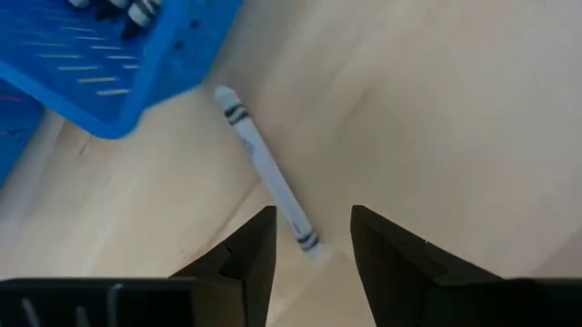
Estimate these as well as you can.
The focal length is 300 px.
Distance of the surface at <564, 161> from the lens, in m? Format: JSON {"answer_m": 0.110}
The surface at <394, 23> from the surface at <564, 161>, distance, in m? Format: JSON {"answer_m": 0.083}
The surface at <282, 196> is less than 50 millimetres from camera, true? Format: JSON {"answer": false}
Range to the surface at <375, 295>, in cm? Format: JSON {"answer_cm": 8.5}
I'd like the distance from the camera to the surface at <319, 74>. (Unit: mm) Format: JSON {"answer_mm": 118}
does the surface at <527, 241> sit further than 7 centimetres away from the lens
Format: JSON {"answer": true}
